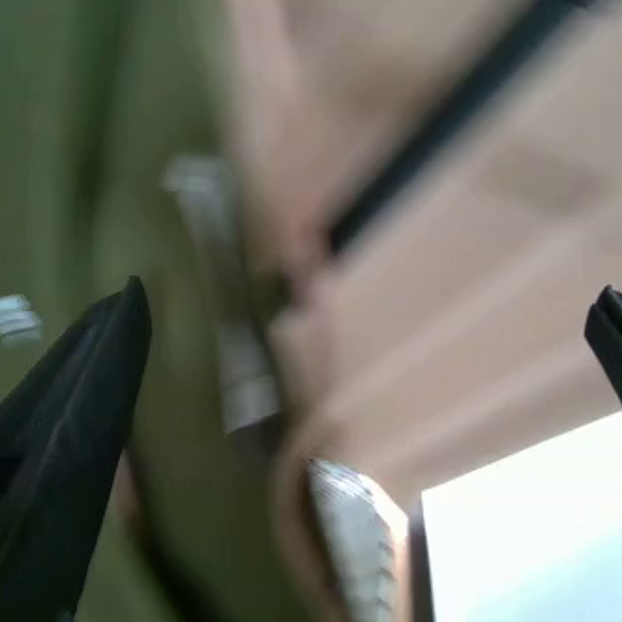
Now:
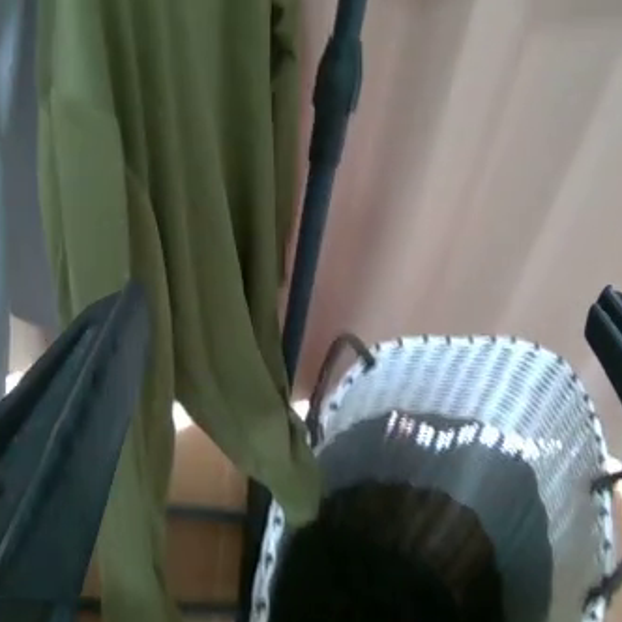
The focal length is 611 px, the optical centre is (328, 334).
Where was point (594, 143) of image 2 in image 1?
[478, 304]
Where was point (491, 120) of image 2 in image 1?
[388, 264]
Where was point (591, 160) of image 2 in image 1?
[469, 314]
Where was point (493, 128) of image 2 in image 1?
[387, 270]
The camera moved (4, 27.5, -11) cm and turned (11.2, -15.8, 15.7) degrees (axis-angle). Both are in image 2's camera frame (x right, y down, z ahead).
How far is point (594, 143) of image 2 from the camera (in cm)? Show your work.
Match in image 1: (478, 304)
Lens distortion: small
Without the rotation = (478, 304) rotated by (-11.2, 15.8, -15.7) degrees = (675, 357)
Parallax in y = 357 - 143 = 214 px
Pixels from centre = 357 - 334 = 23 px
Depth = (focal length · move down - pixels from centre · move ahead) / parallax = (611 · 27.5 - 23 · (-11)) / 214 = (16802.5 - (-253)) / 214 = 17055.5 / 214 = 79.7 cm
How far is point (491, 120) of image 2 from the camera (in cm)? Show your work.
Match in image 1: (388, 264)
Lens distortion: small
Without the rotation = (388, 264) rotated by (-11.2, 15.8, -15.7) degrees = (559, 344)
Parallax in y = 344 - 120 = 224 px
Pixels from centre = 344 - 334 = 10 px
Depth = (focal length · move down - pixels from centre · move ahead) / parallax = (611 · 27.5 - 10 · (-11)) / 224 = (16802.5 - (-110)) / 224 = 16912.5 / 224 = 75.5 cm
